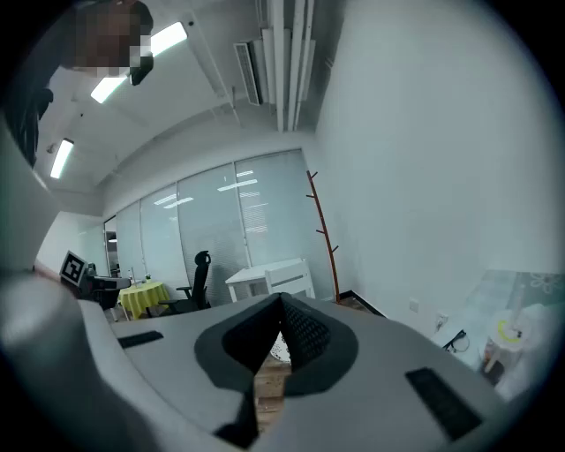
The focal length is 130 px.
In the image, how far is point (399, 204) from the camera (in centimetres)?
72.4

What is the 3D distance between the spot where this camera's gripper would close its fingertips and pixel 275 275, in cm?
89.8

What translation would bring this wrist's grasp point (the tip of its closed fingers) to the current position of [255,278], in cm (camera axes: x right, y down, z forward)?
(-23.9, 42.2, 107.4)

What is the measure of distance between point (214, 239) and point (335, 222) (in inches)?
67.83

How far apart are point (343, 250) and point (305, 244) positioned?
54.1 centimetres

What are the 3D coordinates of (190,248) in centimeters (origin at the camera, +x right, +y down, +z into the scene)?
(-138.4, 31.8, 176.9)

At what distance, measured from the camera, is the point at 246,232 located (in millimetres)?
1775

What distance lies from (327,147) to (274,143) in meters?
0.785

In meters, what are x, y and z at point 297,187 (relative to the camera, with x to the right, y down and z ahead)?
(0.219, -0.551, 1.790)

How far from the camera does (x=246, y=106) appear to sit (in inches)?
72.62

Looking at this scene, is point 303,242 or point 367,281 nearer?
point 367,281

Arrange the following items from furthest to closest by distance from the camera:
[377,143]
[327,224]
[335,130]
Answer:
[327,224], [335,130], [377,143]

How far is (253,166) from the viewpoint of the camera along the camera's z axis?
181.4 cm

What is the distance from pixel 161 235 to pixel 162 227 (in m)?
0.139

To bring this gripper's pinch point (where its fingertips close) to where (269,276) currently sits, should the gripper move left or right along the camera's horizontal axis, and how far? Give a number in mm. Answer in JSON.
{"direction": "left", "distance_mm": 83}

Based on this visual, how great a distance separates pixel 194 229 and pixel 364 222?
219.1 cm

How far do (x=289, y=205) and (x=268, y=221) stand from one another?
34.8 cm

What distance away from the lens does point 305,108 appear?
181.4cm

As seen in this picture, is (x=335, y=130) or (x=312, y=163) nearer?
(x=335, y=130)

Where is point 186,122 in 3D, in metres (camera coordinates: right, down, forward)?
(-1.854, -2.049, 1.855)

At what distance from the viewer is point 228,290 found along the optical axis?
5.713 feet

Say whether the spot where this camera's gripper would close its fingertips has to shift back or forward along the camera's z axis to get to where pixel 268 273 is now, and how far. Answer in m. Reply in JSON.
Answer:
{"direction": "forward", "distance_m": 0.833}

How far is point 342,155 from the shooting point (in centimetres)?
128.7

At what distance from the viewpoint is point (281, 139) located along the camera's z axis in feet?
5.943

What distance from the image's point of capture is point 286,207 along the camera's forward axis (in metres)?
1.782

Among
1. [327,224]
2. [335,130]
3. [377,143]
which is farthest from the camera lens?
[327,224]

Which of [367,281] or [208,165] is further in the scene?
[208,165]
